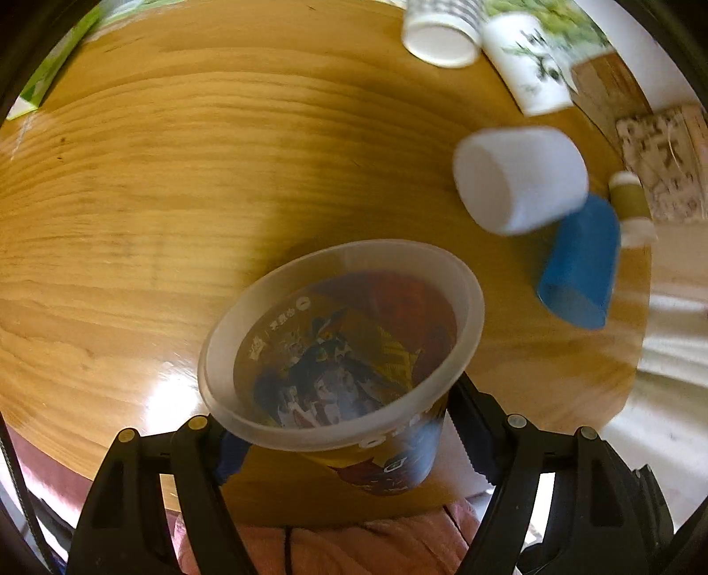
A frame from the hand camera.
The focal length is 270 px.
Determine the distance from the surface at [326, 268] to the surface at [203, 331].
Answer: 7.8 cm
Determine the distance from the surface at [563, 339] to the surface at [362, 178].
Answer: 23.5 cm
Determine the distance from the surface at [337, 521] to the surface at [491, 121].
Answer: 34.5 cm
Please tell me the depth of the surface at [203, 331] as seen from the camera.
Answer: 13.2 cm
